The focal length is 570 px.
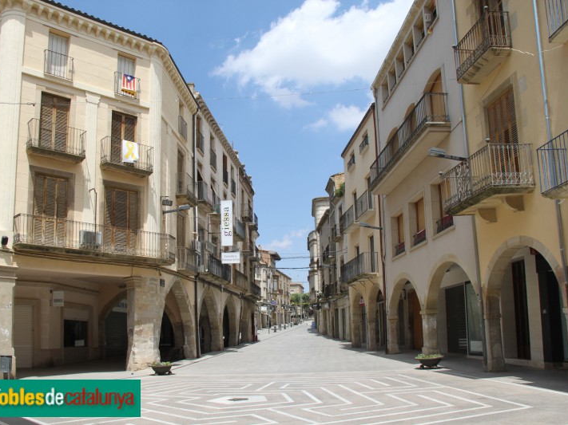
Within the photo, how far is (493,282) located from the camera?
15.8 metres

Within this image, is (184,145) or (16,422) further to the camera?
(184,145)

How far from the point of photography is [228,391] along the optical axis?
594 inches

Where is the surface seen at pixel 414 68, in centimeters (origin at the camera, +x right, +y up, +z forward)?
(509, 566, 2239)

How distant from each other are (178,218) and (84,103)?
7.62m

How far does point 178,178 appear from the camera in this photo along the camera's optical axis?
90.5 ft

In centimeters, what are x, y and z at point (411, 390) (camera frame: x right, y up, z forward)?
(308, -430, 1380)

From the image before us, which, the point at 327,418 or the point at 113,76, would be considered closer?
the point at 327,418

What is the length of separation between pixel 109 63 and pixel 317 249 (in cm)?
5880

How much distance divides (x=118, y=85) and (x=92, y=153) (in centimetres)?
328

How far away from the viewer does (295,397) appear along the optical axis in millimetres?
13299

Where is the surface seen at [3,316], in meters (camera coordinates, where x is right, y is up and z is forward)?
(-9.18, -3.43, 18.42)

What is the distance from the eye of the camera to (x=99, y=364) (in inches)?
987

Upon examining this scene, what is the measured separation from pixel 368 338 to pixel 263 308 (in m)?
27.6

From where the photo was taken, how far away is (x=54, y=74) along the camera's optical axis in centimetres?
2138

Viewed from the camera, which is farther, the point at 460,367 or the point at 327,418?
the point at 460,367

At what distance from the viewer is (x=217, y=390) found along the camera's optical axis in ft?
50.4

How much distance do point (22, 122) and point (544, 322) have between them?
18.5 metres

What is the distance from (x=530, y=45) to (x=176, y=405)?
11.7 metres

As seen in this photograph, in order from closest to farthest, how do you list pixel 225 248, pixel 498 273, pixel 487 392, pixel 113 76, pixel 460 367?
pixel 487 392, pixel 498 273, pixel 460 367, pixel 113 76, pixel 225 248

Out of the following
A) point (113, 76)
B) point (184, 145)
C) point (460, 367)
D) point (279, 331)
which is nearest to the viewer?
point (460, 367)

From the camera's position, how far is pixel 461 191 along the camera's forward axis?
50.7 ft

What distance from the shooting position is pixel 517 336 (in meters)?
18.9
